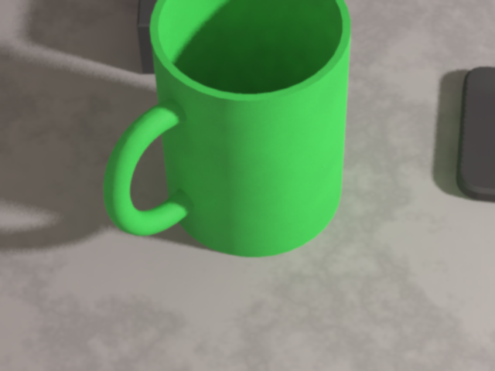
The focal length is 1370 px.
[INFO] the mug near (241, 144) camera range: 50.6 cm.
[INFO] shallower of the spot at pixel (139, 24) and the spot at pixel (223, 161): The spot at pixel (223, 161).
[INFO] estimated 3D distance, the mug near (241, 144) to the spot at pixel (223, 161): 1.4 cm.
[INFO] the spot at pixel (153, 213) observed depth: 54.2 cm.
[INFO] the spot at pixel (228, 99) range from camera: 48.7 cm.
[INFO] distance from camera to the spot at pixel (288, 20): 55.1 cm.
